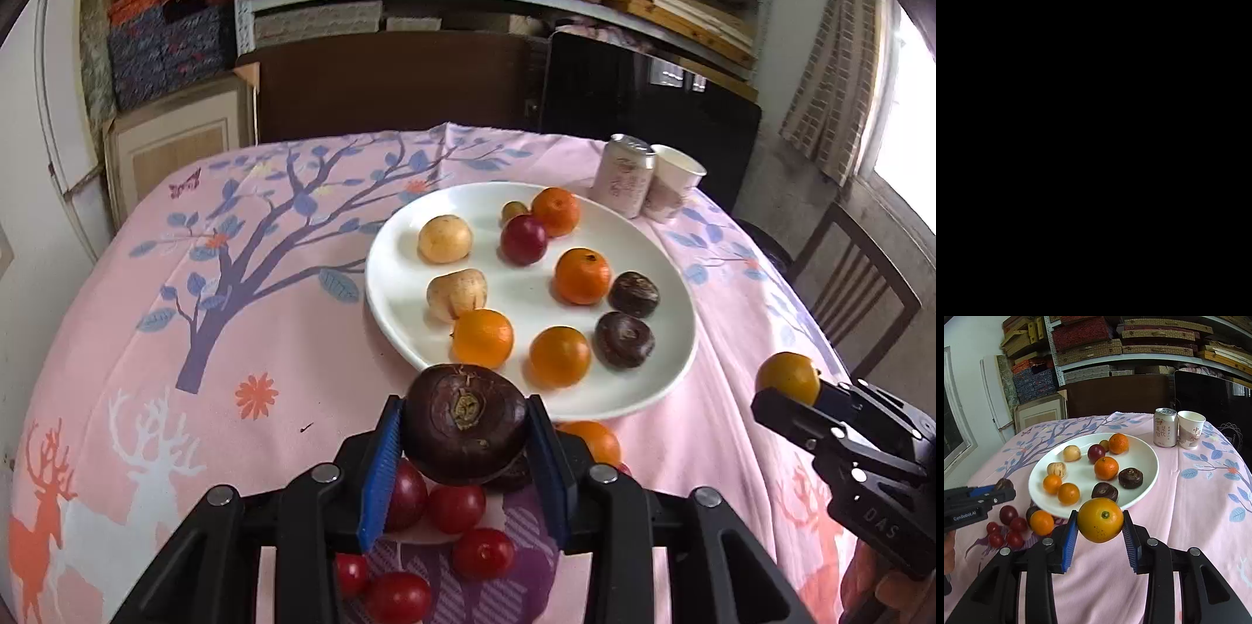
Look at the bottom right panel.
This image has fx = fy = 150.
the tablecloth at pixel (1206, 505) depth value (cm) ... 18
the can at pixel (1165, 427) z distance from camera (cm) ... 30
nearer the camera, the point at (1085, 366) or the point at (1129, 473) ... point at (1129, 473)
farther from viewpoint the point at (1126, 387) vs the point at (1098, 451) ... point at (1126, 387)
nearer item, the point at (1063, 475) vs the point at (1106, 409) ... point at (1063, 475)
